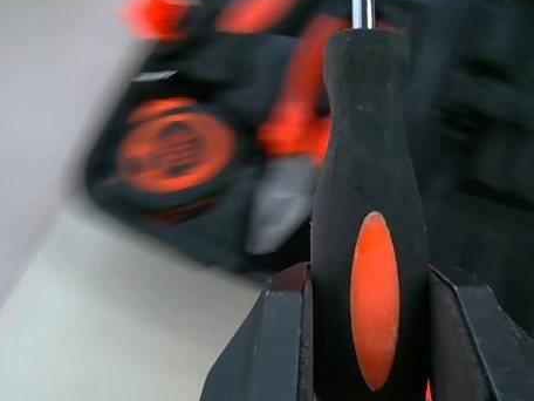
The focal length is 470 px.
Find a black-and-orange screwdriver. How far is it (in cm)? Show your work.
Position in the image: (369, 239)
Endpoints: (313, 215), (422, 213)
Apparent size = √((422 - 313)² + (215 - 213)²) = 109 px
Actual size ≈ 2.0 cm
Depth = focal length × actual size / apparent size = 470 × 2.0 / 109 = 8.6 cm
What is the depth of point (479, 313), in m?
0.070
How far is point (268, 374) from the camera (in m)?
0.061
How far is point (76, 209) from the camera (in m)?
0.209
